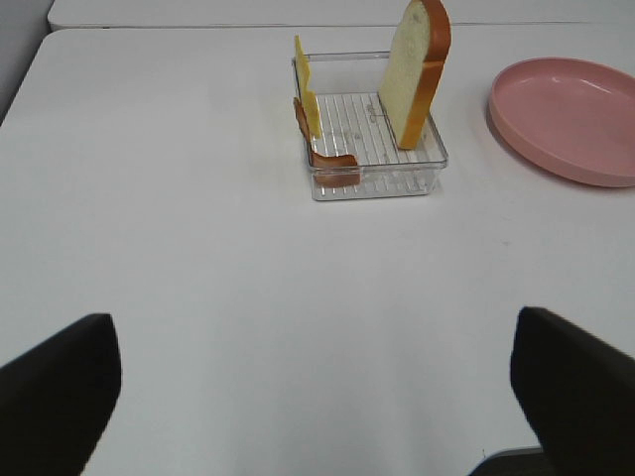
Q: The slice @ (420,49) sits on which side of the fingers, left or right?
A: Right, no doubt.
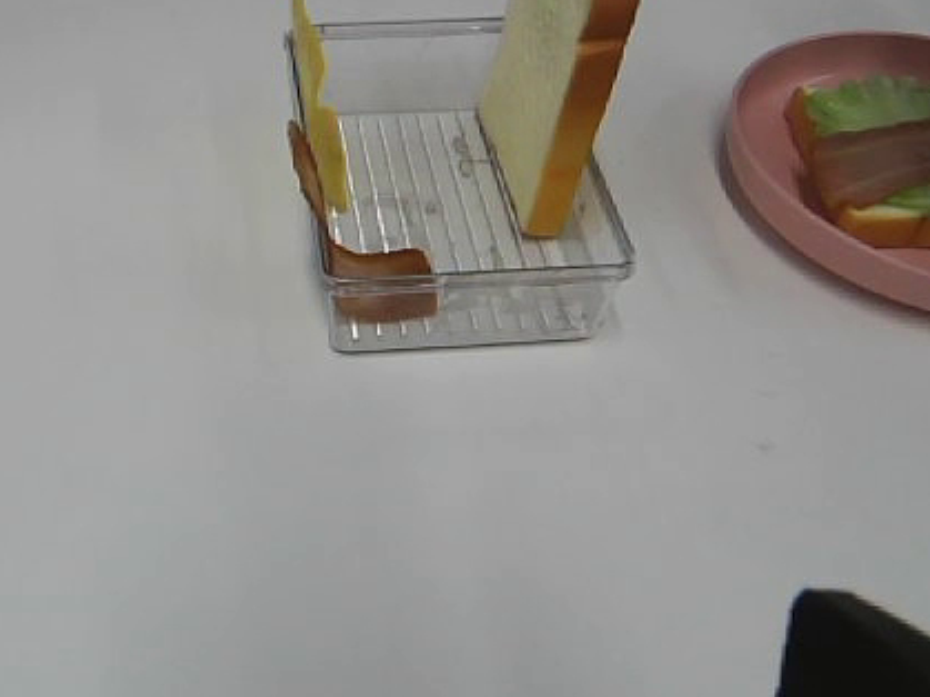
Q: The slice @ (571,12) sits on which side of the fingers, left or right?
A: Right, no doubt.
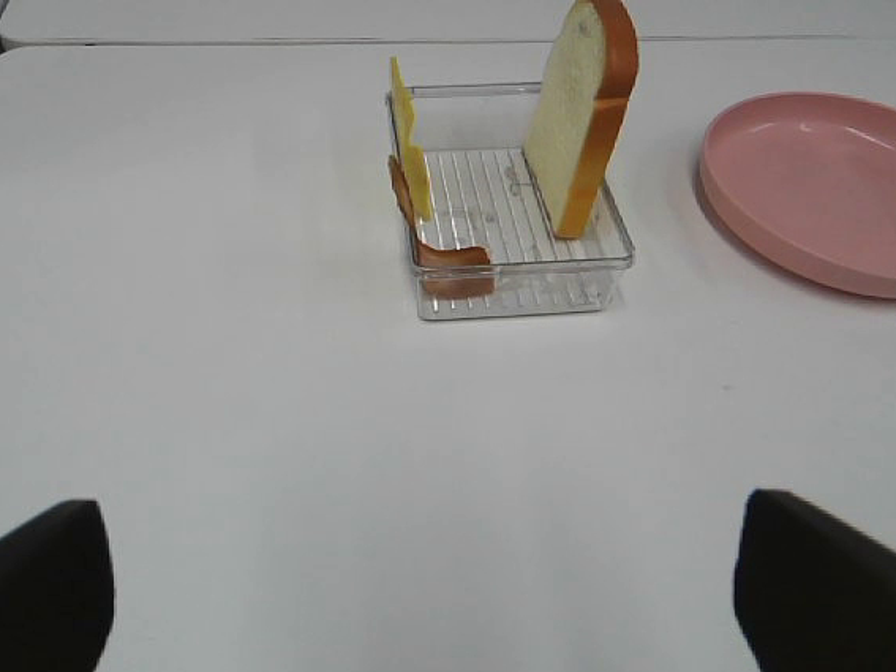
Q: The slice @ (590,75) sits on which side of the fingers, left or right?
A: Right, no doubt.
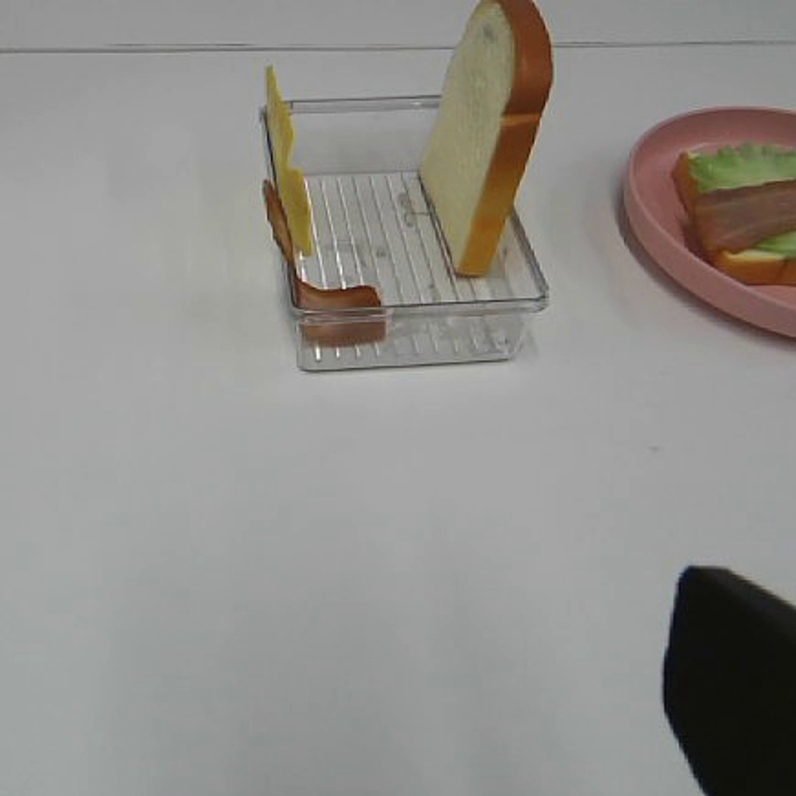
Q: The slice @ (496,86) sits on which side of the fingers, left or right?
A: Right, no doubt.
